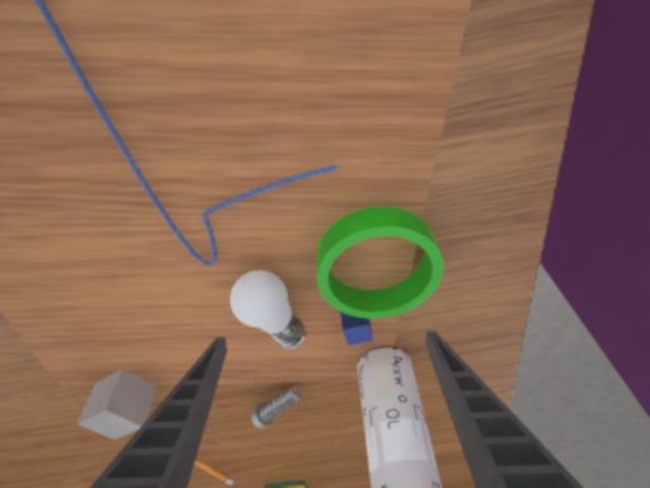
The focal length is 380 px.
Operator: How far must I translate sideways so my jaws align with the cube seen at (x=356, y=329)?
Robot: right by 2.7 cm
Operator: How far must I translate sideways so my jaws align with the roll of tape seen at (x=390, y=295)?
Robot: right by 5.5 cm
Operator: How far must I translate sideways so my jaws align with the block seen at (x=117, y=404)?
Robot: left by 19.2 cm
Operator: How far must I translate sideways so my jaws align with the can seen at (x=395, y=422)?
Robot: right by 5.8 cm
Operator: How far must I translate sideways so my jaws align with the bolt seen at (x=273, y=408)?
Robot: left by 5.2 cm
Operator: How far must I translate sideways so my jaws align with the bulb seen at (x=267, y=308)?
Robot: left by 4.0 cm
